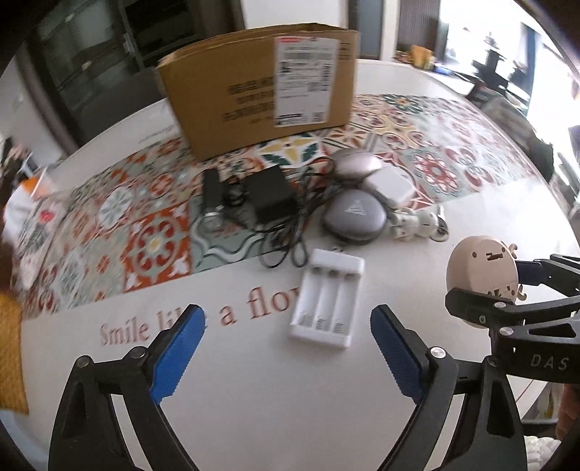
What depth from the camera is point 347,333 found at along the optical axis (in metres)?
0.16

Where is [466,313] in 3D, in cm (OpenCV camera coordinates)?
(10.7, 4.0, 9.7)

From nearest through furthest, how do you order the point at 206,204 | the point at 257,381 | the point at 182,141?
the point at 257,381 < the point at 206,204 < the point at 182,141

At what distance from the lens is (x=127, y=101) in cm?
46.5

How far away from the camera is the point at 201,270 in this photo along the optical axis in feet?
0.66

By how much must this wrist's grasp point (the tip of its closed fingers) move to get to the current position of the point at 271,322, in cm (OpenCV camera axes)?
(-1.3, 2.8, 4.5)

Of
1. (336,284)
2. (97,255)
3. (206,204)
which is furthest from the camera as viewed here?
(97,255)

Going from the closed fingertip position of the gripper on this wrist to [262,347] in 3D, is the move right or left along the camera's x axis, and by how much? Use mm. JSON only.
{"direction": "left", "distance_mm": 20}

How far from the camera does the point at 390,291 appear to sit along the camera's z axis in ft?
0.58

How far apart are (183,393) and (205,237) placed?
0.15m

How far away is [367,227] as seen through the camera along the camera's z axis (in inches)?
7.18

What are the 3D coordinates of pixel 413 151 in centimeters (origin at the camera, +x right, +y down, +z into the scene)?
(18.1, -13.6, 26.3)

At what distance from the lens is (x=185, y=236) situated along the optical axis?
0.22 meters

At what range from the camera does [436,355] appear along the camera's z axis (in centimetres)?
6.5

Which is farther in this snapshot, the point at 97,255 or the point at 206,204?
the point at 97,255

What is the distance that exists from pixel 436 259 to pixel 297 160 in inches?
7.75

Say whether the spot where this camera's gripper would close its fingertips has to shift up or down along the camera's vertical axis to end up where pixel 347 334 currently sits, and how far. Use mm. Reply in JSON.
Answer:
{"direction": "down", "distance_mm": 33}

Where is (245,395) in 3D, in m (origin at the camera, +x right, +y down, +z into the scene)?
(-0.034, 0.119, 0.147)

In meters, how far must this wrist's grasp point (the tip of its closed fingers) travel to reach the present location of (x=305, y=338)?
0.04

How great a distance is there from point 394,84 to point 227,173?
0.48 metres

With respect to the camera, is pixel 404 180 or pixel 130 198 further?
pixel 130 198

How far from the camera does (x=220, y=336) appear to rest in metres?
0.17

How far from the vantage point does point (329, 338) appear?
6.09 inches

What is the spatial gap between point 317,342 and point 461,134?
44.6cm

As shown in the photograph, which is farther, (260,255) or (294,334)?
(260,255)

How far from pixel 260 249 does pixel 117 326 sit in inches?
7.12

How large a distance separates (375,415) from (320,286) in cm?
12.2
